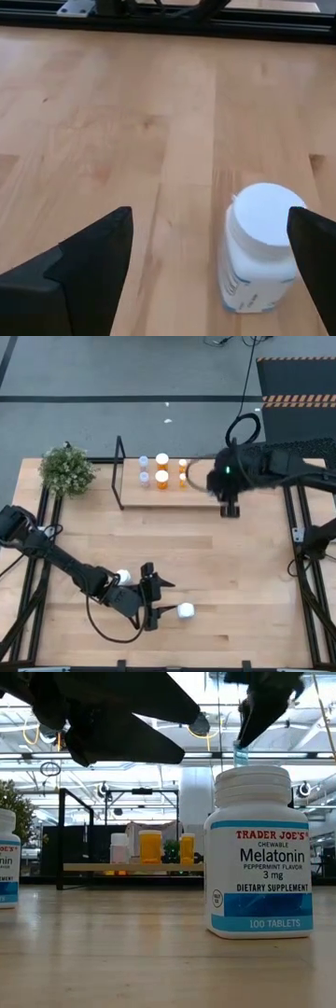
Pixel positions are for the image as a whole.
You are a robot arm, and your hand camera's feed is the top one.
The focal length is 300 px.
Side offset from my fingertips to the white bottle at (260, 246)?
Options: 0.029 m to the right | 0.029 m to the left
0.029 m to the right
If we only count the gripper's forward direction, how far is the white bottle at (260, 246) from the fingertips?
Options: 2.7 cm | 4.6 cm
2.7 cm
